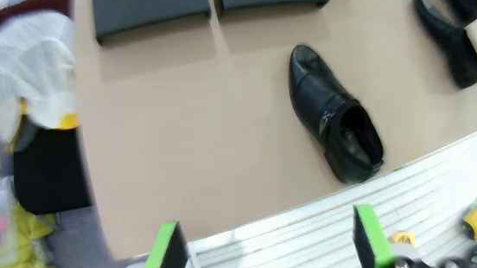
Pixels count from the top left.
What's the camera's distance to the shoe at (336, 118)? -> 49.8 centimeters
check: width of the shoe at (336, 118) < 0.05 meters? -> no
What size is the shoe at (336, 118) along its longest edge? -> 26.4 centimeters
